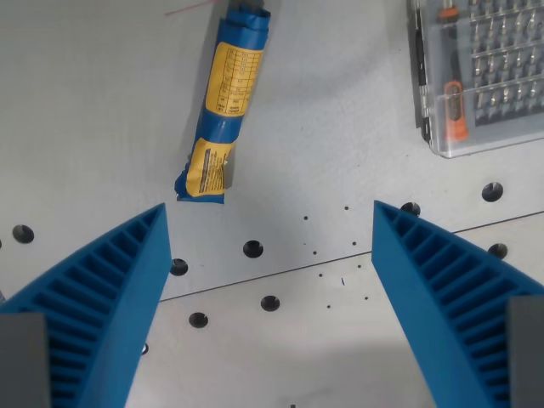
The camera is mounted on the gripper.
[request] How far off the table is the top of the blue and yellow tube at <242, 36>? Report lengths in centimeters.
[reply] 3.8 cm
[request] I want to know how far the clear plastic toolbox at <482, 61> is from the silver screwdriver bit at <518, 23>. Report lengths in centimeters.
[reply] 3.5 cm
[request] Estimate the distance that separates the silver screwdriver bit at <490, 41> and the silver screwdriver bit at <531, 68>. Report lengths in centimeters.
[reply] 4.0 cm
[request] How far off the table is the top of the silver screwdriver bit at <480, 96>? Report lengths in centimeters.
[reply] 1.9 cm
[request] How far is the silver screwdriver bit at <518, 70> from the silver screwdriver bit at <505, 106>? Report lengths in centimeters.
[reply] 2.8 cm
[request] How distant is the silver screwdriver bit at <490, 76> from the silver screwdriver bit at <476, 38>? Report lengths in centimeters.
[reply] 3.1 cm
